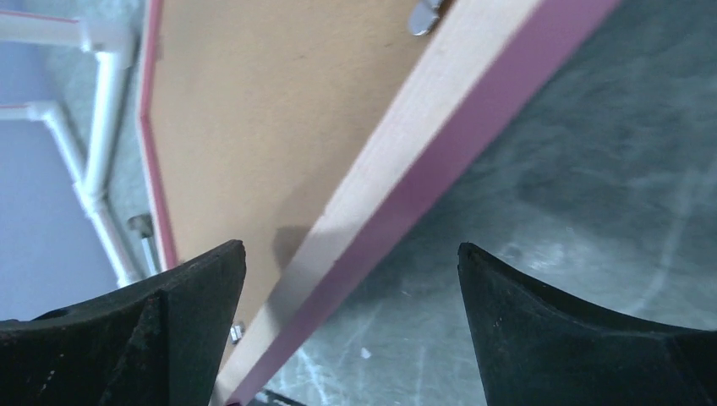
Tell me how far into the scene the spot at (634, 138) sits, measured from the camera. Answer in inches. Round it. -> roughly 5 in
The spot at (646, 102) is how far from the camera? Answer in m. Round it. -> roughly 0.13 m
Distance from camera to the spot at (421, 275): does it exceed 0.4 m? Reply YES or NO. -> NO
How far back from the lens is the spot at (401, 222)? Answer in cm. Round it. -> roughly 11 cm
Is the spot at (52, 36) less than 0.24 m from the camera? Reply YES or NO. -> NO
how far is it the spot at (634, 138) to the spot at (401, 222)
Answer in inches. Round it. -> roughly 4 in
